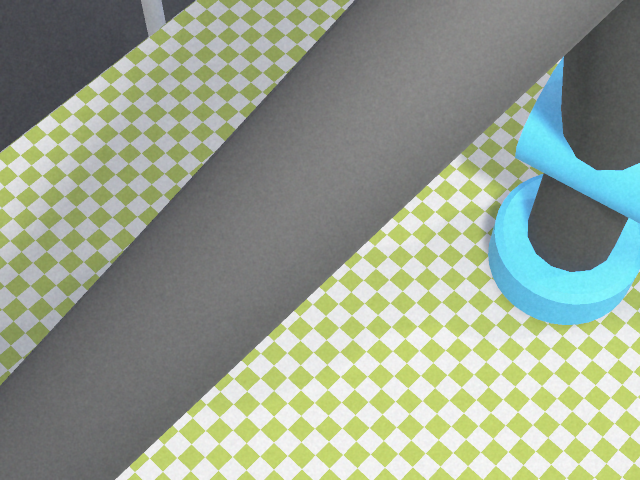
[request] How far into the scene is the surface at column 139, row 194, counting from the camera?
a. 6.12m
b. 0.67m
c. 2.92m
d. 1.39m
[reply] b.
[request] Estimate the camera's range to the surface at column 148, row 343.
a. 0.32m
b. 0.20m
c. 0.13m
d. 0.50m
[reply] a.
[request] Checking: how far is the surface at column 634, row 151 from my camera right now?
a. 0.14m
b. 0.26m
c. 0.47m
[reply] c.
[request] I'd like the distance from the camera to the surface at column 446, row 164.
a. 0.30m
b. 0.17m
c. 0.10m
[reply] a.
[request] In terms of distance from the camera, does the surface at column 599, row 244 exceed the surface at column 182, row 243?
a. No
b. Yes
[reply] b.
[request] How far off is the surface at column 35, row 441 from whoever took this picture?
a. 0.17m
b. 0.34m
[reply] b.
